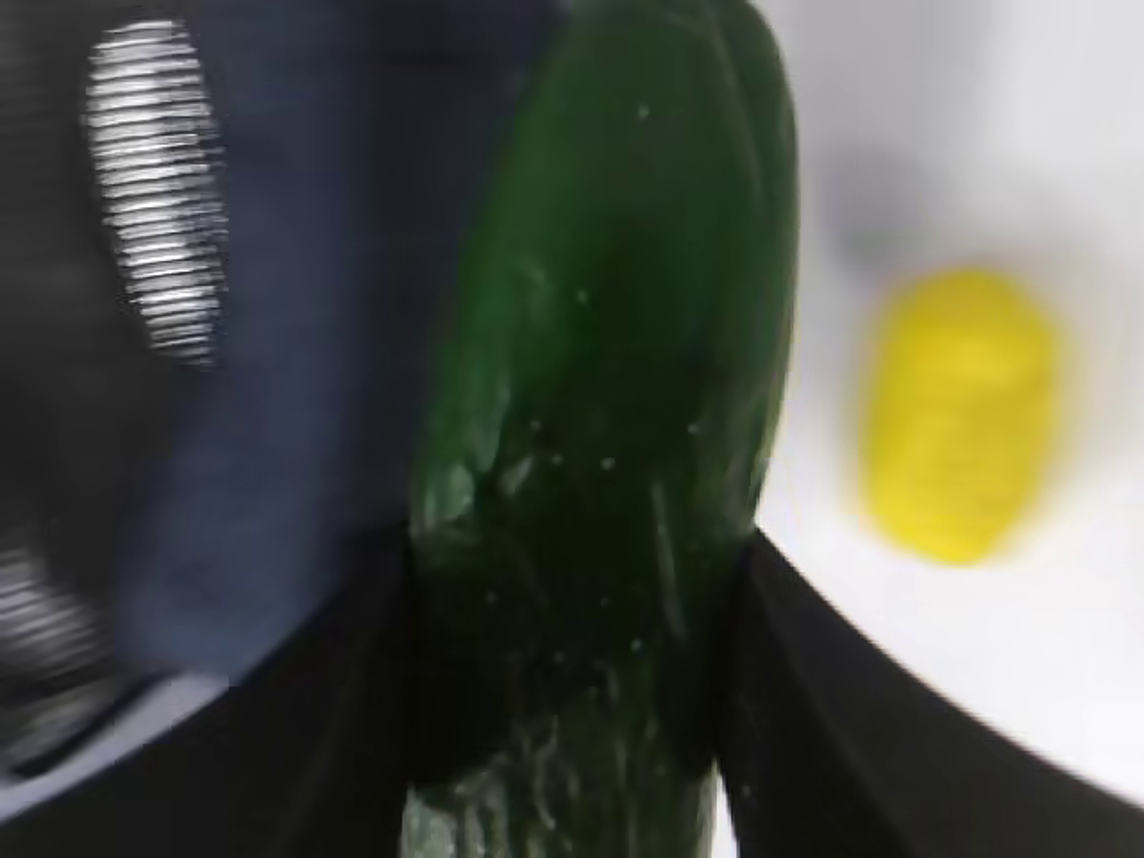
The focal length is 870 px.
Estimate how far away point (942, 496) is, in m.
0.197
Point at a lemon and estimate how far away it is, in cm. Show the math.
Pixel: (967, 361)
Opposite edges: (948, 562), (980, 270)
Apparent span = √((980 - 948)² + (562 - 270)²) = 294 px
True span ≈ 6.8 cm
Distance = focal length × true span / apparent span = 870 × 6.8 / 294 = 20.1 cm
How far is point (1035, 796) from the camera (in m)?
0.062
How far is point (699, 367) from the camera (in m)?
0.091
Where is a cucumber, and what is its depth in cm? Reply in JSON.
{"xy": [605, 410], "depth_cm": 9.1}
